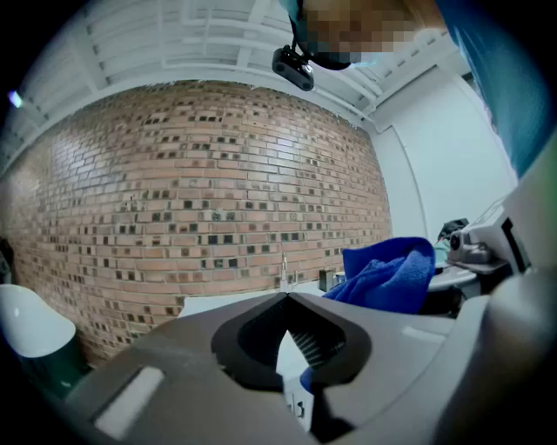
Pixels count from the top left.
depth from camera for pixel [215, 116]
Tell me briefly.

By my estimate, pixel [215, 116] is 68.0 cm from the camera.

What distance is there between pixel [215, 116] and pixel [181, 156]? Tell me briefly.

The Euclidean distance from pixel [215, 116] to pixel [181, 156] measures 38.7 cm.

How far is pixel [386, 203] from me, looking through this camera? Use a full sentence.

Relative to the camera, pixel [386, 203] sits at a depth of 121.2 cm.

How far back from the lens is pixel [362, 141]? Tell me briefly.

In camera coordinates, pixel [362, 141] has a depth of 123.3 cm.

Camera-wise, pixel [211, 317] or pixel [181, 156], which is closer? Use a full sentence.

Of pixel [211, 317] and pixel [181, 156], the lower depth value goes to pixel [211, 317].

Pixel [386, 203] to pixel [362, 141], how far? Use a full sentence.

Taking depth into account, pixel [386, 203] and pixel [362, 141] are 77.5 cm apart.

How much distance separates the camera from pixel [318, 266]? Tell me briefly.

From the lens, pixel [318, 266] is about 80.3 cm away.

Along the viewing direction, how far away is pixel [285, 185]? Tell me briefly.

Pixel [285, 185] has a depth from the camera of 78.9 cm.

